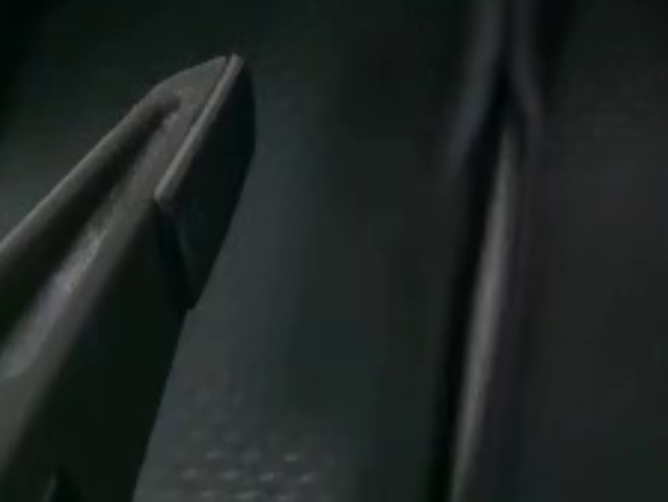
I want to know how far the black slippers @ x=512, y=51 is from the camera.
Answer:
The camera is 14.6cm from the black slippers @ x=512, y=51.
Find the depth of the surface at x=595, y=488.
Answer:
13.3cm from the camera.
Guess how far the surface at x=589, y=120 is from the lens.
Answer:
About 14.3cm from the camera.
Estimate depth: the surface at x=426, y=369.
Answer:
Its depth is about 14.4cm.
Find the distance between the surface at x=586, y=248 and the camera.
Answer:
I'd estimate 13.9cm.
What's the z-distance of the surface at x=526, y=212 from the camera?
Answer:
About 14.3cm.
